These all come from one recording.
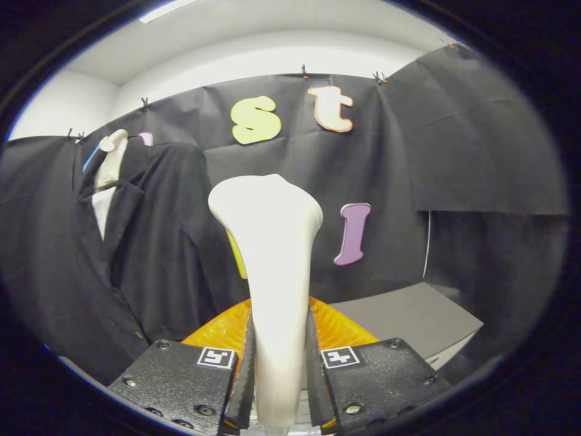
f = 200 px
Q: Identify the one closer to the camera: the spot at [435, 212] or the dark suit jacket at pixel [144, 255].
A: The dark suit jacket at pixel [144, 255].
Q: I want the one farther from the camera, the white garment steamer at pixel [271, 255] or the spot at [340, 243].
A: The spot at [340, 243].
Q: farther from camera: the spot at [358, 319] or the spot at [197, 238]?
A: The spot at [358, 319].
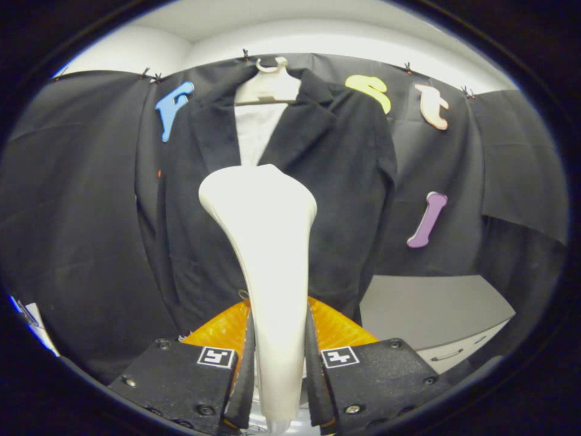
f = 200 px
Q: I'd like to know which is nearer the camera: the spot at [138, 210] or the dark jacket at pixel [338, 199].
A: The dark jacket at pixel [338, 199].
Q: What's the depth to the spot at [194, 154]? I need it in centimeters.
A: About 27.1 cm.
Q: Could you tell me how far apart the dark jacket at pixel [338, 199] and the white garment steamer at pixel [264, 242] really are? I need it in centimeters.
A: About 17.8 cm.
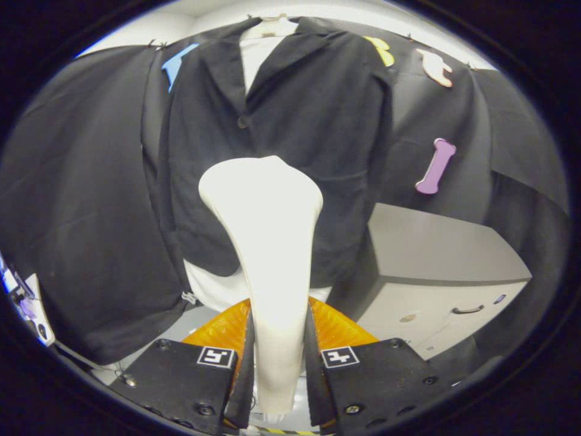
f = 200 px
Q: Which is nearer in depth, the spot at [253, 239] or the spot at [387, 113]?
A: The spot at [253, 239].
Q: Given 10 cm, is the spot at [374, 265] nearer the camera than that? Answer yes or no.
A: No.
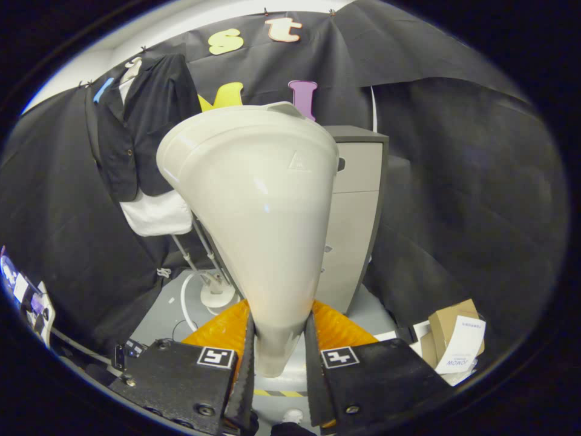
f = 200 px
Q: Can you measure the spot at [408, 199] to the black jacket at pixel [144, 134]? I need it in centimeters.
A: About 112.5 cm.
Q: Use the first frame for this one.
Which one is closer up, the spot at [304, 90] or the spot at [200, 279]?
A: The spot at [200, 279].
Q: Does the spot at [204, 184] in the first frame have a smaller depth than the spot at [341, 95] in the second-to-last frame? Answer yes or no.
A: No.
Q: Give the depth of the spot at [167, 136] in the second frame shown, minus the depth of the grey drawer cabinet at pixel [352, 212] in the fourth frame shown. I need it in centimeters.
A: 13.2 cm.
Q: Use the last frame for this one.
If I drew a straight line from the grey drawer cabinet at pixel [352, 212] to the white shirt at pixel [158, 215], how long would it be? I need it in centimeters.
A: About 66.7 cm.
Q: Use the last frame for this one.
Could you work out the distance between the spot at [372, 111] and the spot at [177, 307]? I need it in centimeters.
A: About 189.8 cm.
